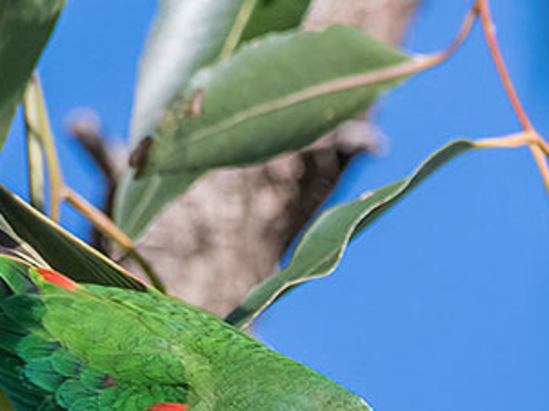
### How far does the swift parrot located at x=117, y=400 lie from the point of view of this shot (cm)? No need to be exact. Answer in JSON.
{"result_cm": 42}

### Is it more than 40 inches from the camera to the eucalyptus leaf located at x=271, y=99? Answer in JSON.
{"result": false}

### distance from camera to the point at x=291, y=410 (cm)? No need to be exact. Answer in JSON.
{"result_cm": 40}

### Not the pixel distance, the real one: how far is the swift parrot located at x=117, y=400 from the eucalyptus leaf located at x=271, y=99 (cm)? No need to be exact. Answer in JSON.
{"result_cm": 11}

